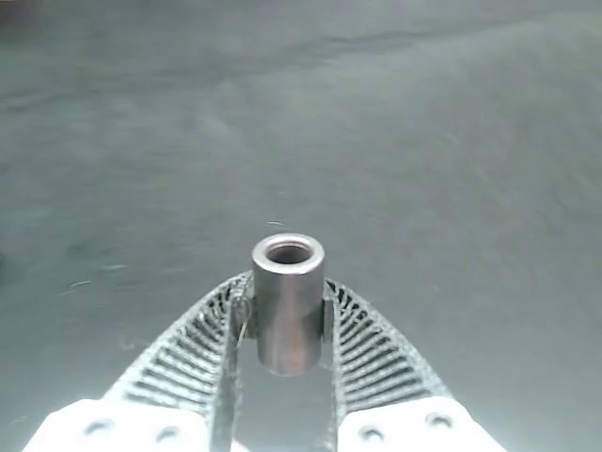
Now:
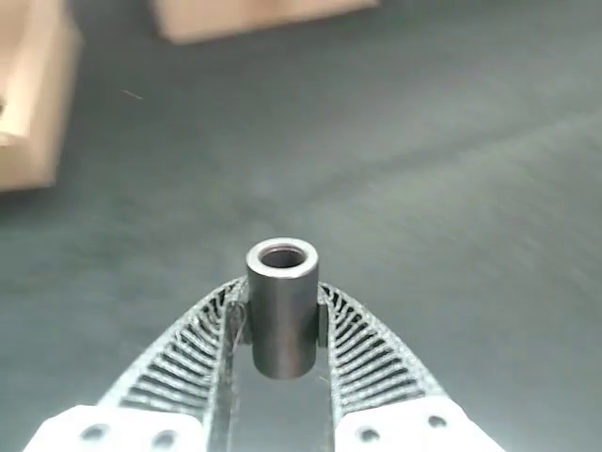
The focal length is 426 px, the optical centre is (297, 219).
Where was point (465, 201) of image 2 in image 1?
[391, 93]
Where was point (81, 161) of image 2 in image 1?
out of view
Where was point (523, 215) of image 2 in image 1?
[433, 113]
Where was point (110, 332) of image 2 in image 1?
[73, 165]
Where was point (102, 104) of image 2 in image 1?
out of view
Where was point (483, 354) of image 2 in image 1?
[373, 217]
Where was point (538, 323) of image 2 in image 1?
[419, 200]
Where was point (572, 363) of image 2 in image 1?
[434, 231]
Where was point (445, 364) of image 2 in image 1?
[345, 222]
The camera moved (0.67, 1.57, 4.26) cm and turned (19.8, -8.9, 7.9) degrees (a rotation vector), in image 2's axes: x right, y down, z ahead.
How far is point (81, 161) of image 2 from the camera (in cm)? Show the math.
Same point in image 1: out of view, so can't triangulate
Estimated depth ≈ 27.3 cm
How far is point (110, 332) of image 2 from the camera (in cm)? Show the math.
Same point in image 1: (73, 165)
Lens distortion: small
With the camera's turn undone = (73, 165) rotated by (-19.8, 8.9, -7.9) degrees = (152, 339)
Parallax in x = 152 - 110 = 42 px
Pixels from centre = 152 - 297 = -145 px
Depth = (focal length × move right - pixels from centre × move ahead) / parallax = (426 × 0.67 - (-145) × 4.26) / 42 = (285.42 - (-617.7)) / 42 = 903.12 / 42 = 21.5 cm
